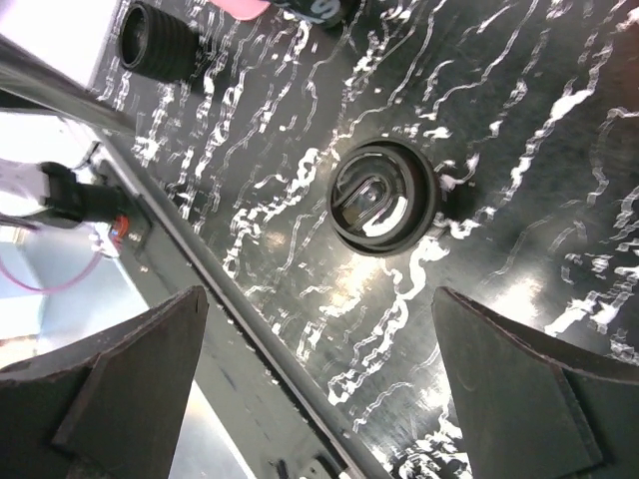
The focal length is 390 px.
> Distance of the point at x=407, y=449 from the lens? A rough figure will do.
Approx. 0.38 metres
> Of the point at x=526, y=136 and the point at x=272, y=64, which has the smaller depth?
The point at x=526, y=136
> Distance of the point at x=302, y=310 from the lens? A rough figure will do.
Approx. 0.45 metres
> Give the depth of the point at x=280, y=381 relative to the camera. A rough figure will do.
Approx. 0.47 metres
> Find the real distance, not the image one, between the point at x=576, y=199 and the point at x=272, y=64. A rough figure will do.
Approx. 0.36 metres
> How far does the point at x=576, y=199 lie from the point of view of this shot? A rough figure will do.
Approx. 0.30 metres
> Work out how far the point at x=208, y=381 is from the camera's viewpoint. A rough figure will do.
Approx. 0.53 metres
